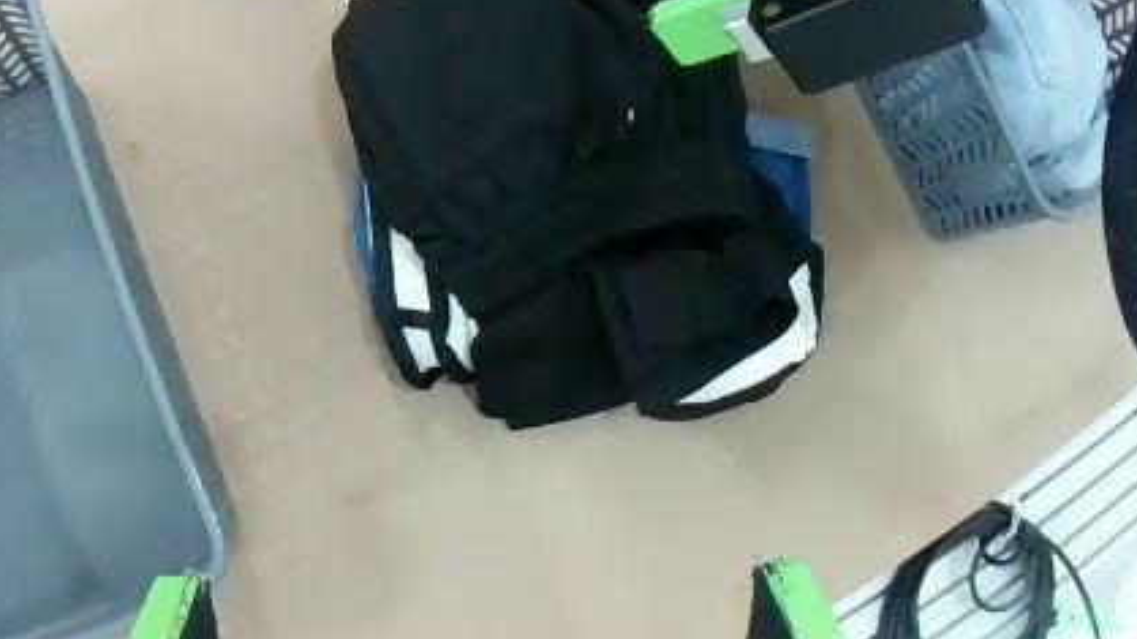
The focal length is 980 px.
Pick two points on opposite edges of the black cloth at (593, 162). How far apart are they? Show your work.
Real size ≈ 18.2 cm
Edge pixels: (407, 235), (744, 104)
Apparent size = sqrt((744 - 407)^2 + (235 - 104)^2) = 362 px
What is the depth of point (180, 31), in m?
0.546
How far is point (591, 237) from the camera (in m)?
0.456
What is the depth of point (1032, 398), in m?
0.564
